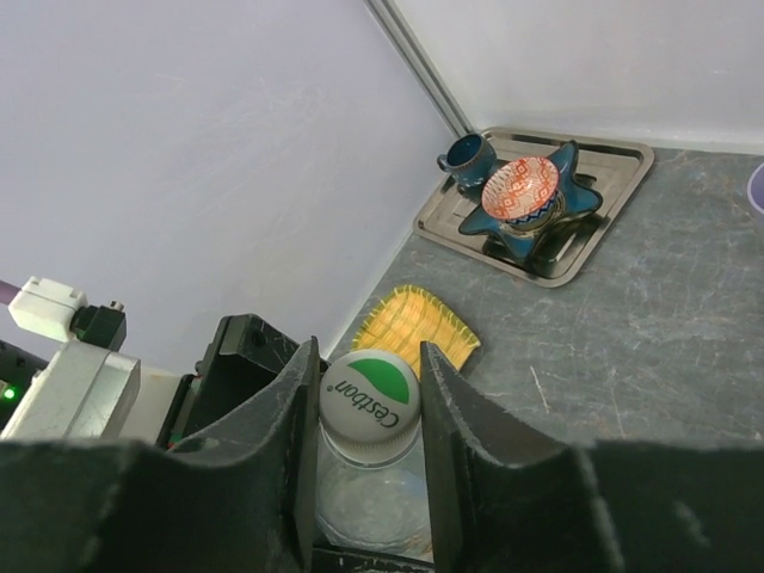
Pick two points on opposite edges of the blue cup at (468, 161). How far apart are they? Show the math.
Physical size ~ 8.2 cm
Edge pixels: (454, 177), (488, 142)
Size in the image = sqrt((488 - 454)**2 + (177 - 142)**2) = 49 px
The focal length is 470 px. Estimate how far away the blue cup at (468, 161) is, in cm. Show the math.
Distance = focal length * physical size / size in the image = 470 * 8.2 / 49 = 78.7 cm
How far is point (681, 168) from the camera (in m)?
0.626
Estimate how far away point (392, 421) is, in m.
0.136
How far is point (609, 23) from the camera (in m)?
0.580
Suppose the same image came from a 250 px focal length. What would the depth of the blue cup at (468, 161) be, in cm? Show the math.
Distance = focal length * physical size / size in the image = 250 * 8.2 / 49 = 41.8 cm
